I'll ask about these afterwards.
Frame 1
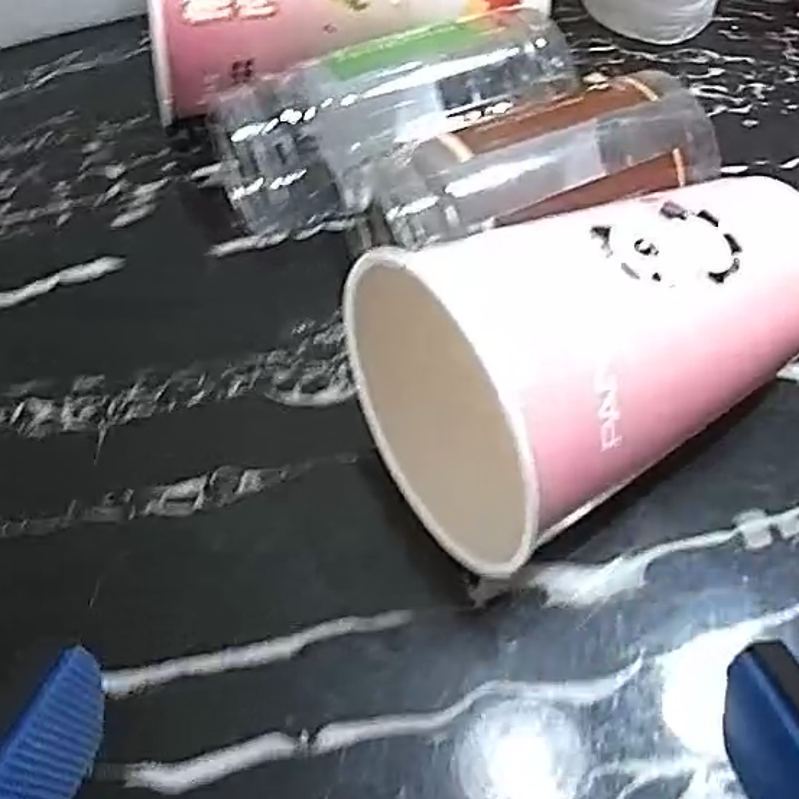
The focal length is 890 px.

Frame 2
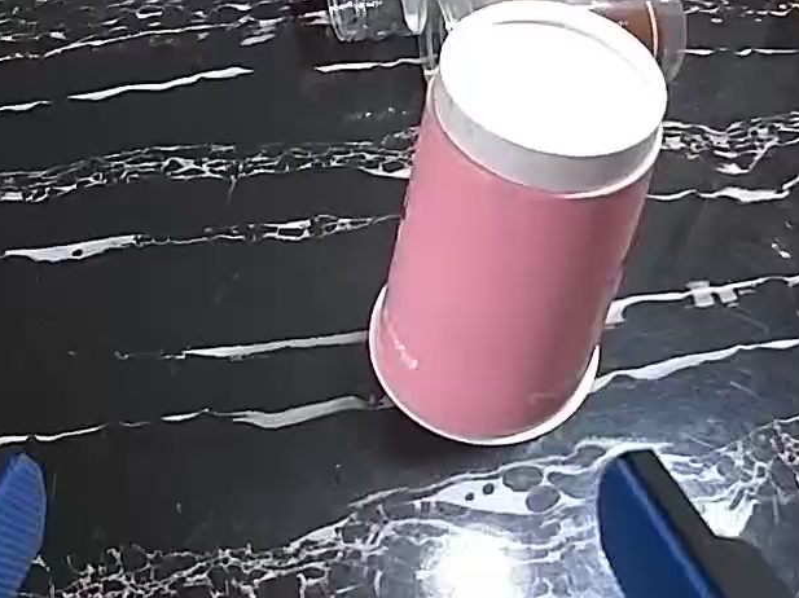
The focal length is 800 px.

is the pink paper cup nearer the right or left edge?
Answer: Right.
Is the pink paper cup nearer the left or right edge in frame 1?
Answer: Right.
